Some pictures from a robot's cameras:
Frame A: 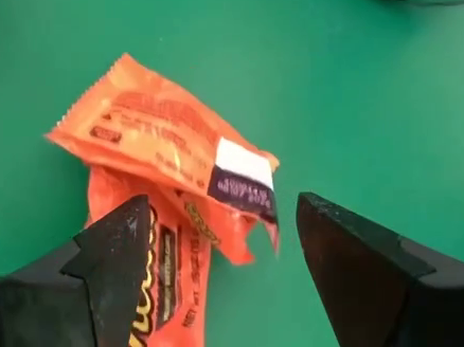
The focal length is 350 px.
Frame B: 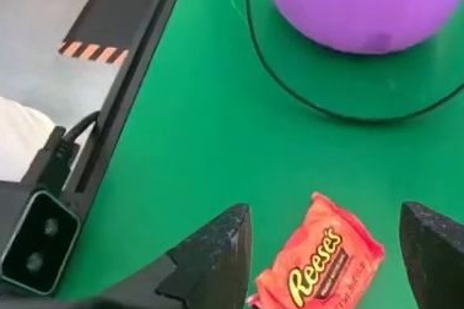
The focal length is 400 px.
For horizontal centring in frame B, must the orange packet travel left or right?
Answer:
left
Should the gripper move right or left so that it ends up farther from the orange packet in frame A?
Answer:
right
